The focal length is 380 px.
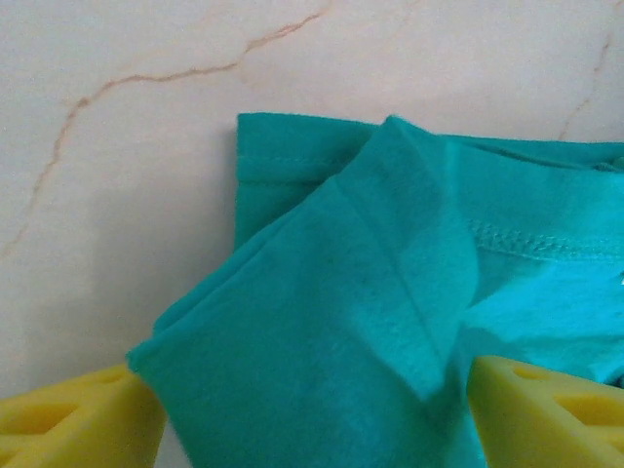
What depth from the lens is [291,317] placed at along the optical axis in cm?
7.4

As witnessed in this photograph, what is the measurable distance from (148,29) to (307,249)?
2.67 inches

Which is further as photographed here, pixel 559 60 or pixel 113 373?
pixel 559 60

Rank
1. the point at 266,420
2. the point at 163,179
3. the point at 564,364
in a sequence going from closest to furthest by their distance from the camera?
1. the point at 266,420
2. the point at 163,179
3. the point at 564,364

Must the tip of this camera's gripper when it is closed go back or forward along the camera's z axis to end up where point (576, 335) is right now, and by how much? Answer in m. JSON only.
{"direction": "forward", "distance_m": 0.023}

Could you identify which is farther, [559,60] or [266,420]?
[559,60]

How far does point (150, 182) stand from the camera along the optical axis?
3.74 inches

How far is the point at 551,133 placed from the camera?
14.2cm

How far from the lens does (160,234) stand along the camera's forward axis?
0.316ft

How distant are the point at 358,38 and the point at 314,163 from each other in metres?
0.043

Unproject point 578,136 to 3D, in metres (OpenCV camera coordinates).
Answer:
(0.103, -0.038, 0.147)

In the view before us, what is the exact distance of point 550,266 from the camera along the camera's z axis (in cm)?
10.0

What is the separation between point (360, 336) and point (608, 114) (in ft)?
0.495

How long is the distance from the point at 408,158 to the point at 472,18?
80 mm

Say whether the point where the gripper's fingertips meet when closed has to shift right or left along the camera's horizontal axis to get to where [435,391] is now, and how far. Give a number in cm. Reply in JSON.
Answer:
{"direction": "right", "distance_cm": 2.5}

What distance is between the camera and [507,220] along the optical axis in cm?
9.9

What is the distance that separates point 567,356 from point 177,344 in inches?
4.51

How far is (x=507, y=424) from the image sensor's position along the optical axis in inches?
3.03

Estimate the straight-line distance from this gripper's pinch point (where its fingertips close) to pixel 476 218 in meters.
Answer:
0.056

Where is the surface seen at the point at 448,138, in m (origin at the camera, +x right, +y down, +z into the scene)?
(0.044, -0.031, 0.124)

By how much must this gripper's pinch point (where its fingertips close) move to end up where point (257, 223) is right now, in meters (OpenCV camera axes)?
(-0.016, -0.037, 0.006)

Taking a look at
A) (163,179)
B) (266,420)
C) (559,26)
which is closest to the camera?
(266,420)

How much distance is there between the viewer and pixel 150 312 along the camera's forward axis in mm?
96

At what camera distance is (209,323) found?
72 millimetres

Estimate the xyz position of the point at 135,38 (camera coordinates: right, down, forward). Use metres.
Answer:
(-0.043, -0.047, 0.092)

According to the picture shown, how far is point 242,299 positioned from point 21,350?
0.057m

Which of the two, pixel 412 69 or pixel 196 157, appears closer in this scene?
pixel 196 157
